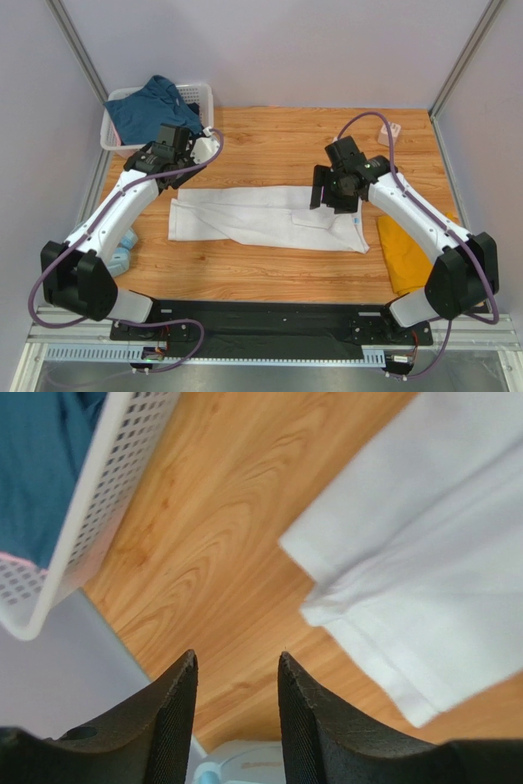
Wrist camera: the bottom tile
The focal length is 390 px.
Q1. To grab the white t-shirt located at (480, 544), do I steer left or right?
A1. Confirmed: right.

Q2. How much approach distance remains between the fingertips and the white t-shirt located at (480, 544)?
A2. The white t-shirt located at (480, 544) is 10.9 cm ahead.

